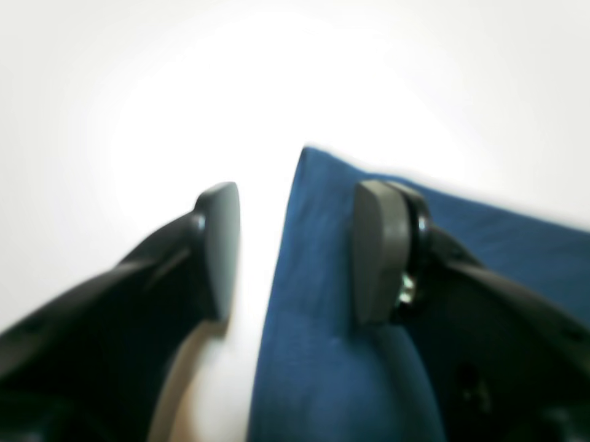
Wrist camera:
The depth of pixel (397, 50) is 18.0 cm.
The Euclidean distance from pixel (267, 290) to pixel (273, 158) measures 6.2 cm.
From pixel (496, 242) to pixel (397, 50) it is 11.3 cm.
